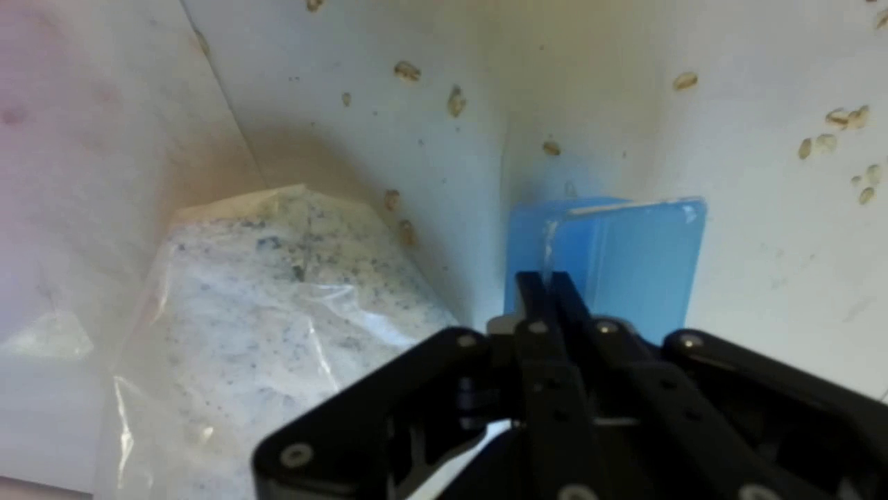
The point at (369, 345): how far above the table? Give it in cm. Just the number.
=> 3.3
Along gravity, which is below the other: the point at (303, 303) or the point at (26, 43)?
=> point at (26, 43)
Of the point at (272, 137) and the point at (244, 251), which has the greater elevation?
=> point at (244, 251)
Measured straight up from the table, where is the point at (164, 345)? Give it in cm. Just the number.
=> 2.4
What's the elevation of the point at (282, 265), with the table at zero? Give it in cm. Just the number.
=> 3.6
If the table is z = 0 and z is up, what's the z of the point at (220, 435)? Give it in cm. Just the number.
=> 2.1
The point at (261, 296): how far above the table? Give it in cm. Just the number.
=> 3.5
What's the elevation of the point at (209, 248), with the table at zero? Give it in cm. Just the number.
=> 3.6
